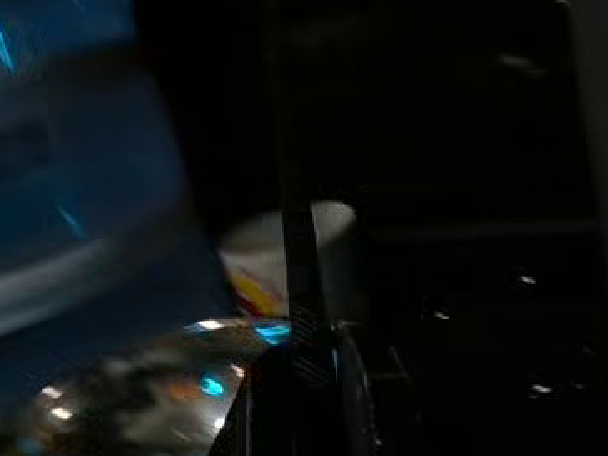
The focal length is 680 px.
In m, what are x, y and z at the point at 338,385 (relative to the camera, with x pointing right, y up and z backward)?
(0.005, -0.022, -0.095)

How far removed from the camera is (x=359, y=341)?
94 mm

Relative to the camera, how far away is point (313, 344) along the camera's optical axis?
0.341 feet

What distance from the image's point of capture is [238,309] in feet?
1.640

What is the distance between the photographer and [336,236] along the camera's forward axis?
0.452 m

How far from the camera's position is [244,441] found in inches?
3.10

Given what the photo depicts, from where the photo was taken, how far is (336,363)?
0.328ft

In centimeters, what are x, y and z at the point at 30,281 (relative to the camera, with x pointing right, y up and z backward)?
(-18.0, -3.5, -43.4)

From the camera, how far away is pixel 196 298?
1.590ft

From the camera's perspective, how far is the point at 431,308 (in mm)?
448

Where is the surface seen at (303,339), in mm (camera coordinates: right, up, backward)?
(0, -17, -105)

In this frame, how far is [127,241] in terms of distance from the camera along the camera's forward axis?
0.459m
